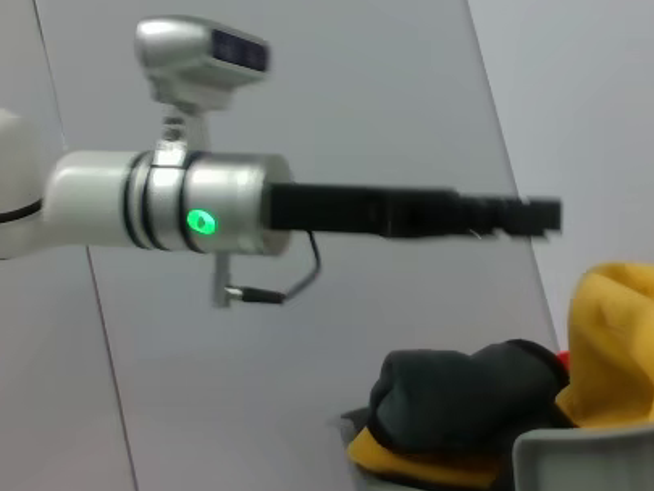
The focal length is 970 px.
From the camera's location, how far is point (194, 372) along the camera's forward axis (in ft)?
2.49

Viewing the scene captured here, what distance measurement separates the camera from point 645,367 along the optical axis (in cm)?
49.2

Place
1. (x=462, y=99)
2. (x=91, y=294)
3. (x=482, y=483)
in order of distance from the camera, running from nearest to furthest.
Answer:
(x=482, y=483) → (x=91, y=294) → (x=462, y=99)

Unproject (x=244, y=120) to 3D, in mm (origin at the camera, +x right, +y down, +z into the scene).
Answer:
(-68, -103, 801)

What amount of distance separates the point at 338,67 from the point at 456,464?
38.9 cm

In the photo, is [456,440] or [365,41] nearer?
[456,440]

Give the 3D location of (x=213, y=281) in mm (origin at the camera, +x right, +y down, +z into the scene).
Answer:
(-84, 27, 726)

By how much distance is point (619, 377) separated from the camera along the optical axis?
0.54 meters

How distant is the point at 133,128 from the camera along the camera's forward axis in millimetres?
771

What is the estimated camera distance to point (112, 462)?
0.73 m

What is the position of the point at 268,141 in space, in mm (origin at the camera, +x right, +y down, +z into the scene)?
(-48, -86, 805)

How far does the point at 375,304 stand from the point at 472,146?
172 millimetres

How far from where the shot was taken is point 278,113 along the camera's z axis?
811 mm

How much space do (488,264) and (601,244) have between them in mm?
108

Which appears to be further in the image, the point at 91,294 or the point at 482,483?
the point at 91,294

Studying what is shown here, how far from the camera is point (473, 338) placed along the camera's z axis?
838 millimetres

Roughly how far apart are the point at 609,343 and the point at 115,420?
0.38 metres

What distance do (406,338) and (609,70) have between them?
26.9cm

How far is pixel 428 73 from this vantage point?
2.833 feet

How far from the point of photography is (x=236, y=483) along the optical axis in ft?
2.49

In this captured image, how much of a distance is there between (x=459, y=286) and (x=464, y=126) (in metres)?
0.14

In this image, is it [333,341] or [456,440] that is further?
[333,341]

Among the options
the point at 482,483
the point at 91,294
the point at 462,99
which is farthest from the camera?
the point at 462,99
